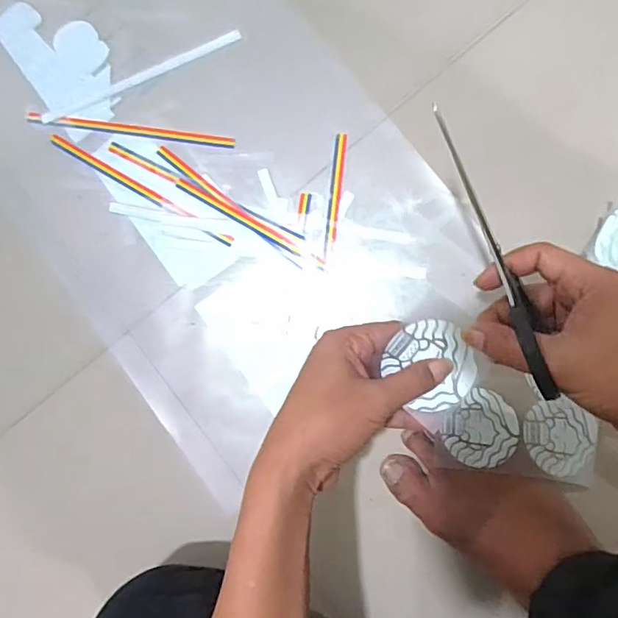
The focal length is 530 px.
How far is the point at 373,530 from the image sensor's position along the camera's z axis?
0.50 meters

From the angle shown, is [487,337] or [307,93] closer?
[487,337]

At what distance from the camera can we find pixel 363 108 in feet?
1.65

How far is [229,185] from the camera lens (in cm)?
52.0

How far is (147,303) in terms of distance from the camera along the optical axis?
0.53 metres

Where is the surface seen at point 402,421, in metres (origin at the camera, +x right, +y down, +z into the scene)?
(0.070, 0.084, 0.392)

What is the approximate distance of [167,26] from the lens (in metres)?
0.53

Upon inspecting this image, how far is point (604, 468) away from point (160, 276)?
1.503 feet

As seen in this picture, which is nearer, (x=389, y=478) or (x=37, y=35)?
(x=389, y=478)

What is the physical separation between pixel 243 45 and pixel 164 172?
147 millimetres

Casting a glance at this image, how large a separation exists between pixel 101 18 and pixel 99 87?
0.238ft

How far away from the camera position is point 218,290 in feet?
1.72

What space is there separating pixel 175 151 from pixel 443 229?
0.27 meters

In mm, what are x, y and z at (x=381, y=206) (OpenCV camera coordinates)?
(69, -98, 502)

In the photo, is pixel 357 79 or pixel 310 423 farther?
pixel 357 79

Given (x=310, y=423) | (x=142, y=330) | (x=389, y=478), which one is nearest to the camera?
(x=310, y=423)

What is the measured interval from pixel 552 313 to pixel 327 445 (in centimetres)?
18.6

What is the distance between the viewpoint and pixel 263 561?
31.0 centimetres

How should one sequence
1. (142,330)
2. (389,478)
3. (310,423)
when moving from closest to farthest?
(310,423) → (389,478) → (142,330)

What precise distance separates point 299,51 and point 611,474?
491mm

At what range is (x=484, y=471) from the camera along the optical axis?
450 millimetres

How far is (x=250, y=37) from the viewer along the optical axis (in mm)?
516

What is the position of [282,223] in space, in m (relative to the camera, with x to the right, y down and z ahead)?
(-0.025, -0.083, 0.509)
